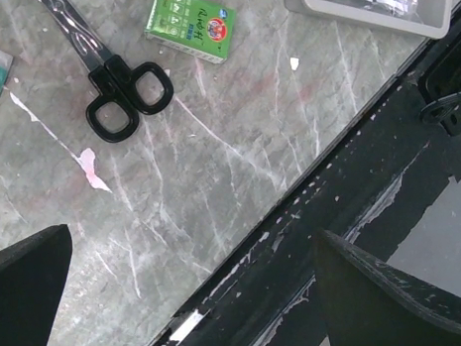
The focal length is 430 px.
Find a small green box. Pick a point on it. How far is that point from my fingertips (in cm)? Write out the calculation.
Where the fingertips would meet: pixel (189, 238), depth ≈ 14.9 cm
Small green box: pixel (190, 22), depth ≈ 28.1 cm
Ahead = object depth - fingertip depth = 28.1 - 14.9 = 13.2 cm
Right of the fingertips ≈ -0.5 cm
Down from the fingertips ≈ -12.6 cm
Straight-line distance = sqrt(ahead^2 + right^2 + down^2) = sqrt(13.2^2 + (-0.5)^2 + (-12.6)^2) = 18.3 cm
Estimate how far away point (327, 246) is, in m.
0.132
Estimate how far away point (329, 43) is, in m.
0.347
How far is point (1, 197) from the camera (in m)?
0.269
